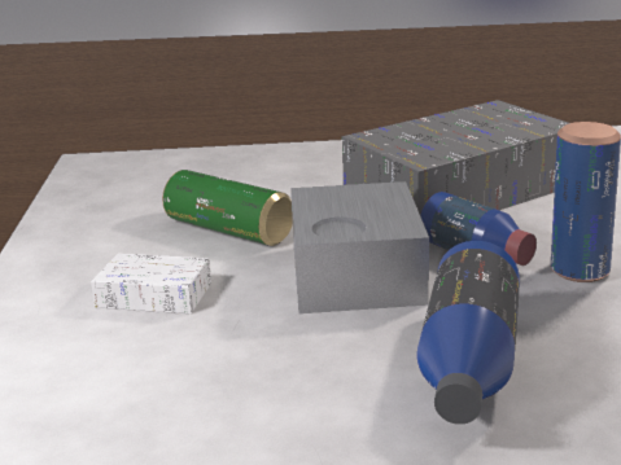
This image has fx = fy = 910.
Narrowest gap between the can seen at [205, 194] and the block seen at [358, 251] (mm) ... 15
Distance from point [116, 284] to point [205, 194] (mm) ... 157
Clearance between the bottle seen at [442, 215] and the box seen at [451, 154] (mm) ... 15
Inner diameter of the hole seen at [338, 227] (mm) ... 46
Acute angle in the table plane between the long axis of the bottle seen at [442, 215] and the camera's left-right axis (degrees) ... 48
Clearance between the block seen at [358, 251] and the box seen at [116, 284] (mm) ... 75
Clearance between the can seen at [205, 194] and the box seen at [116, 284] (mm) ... 70
